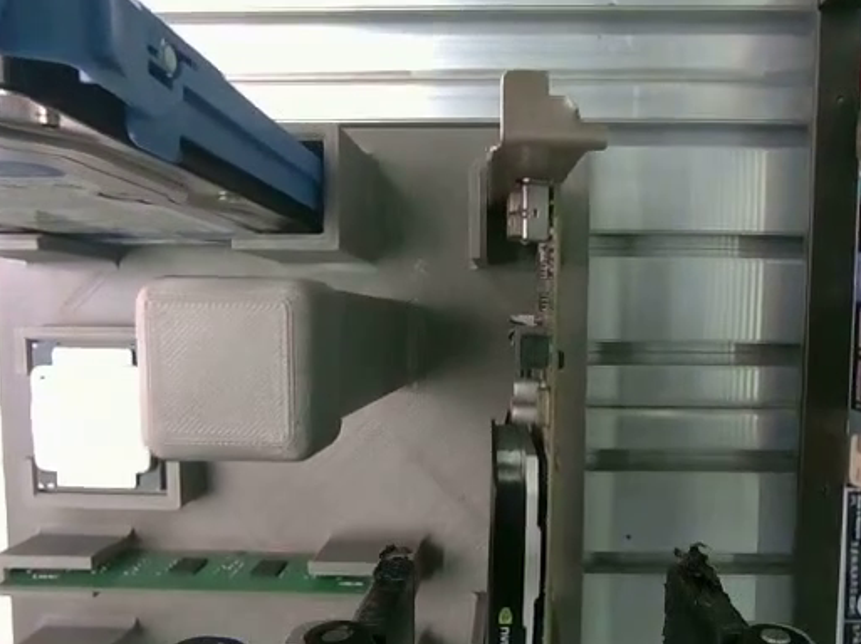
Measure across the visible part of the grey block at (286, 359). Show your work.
Real span ≈ 2.8 cm
Edges: (286, 279), (286, 460)
Span in the image = 460 − 279 = 181 px
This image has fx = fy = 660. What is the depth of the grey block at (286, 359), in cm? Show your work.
Distance from the camera = focal length × real span / span in the image = 660 × 2.8 / 181 = 10.2 cm
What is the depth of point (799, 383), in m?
0.230
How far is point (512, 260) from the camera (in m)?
0.233
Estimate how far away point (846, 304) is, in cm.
22.3
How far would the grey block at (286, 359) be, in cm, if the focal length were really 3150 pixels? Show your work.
Distance from the camera = focal length × real span / span in the image = 3150 × 2.8 / 181 = 48.7 cm
